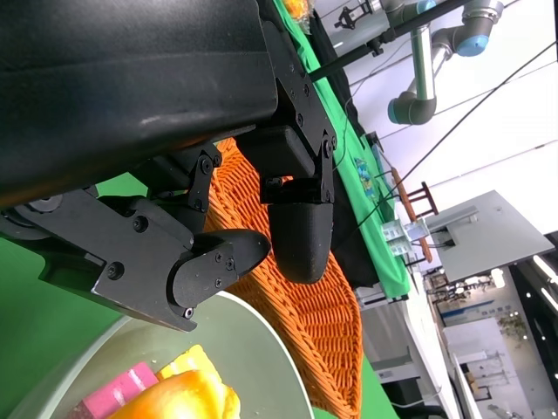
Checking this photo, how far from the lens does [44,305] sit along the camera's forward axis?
20.7cm

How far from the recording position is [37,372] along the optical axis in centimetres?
19.1

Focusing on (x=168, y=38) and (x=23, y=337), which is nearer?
(x=168, y=38)

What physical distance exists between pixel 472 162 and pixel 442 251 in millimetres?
732

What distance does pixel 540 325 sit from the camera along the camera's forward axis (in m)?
4.50

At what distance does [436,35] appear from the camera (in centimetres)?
145.6

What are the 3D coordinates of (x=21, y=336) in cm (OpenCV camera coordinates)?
(-14.9, 7.1, 19.1)

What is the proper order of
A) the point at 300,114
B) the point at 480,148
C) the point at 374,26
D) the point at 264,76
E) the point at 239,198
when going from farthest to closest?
the point at 480,148, the point at 374,26, the point at 239,198, the point at 300,114, the point at 264,76

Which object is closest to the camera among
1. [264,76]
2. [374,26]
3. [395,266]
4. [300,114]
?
[264,76]

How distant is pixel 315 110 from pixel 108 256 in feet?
0.30

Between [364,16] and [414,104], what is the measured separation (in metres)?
0.39

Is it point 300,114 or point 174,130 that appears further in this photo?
point 300,114

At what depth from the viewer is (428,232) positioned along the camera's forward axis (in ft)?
3.17

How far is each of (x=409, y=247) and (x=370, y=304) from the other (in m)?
0.20

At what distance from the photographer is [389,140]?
1.90 metres

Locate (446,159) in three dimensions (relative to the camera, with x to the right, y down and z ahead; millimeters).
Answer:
(879, -277, 1849)

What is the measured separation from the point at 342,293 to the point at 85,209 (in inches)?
16.33

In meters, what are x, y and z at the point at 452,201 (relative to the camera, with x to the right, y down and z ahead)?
(0.961, -0.052, 1.948)

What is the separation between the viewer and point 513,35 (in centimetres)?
157.0

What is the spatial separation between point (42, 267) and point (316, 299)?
12.87 inches

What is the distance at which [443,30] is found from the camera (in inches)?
56.91

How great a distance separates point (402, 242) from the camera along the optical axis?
0.98 metres

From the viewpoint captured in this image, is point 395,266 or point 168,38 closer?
point 168,38
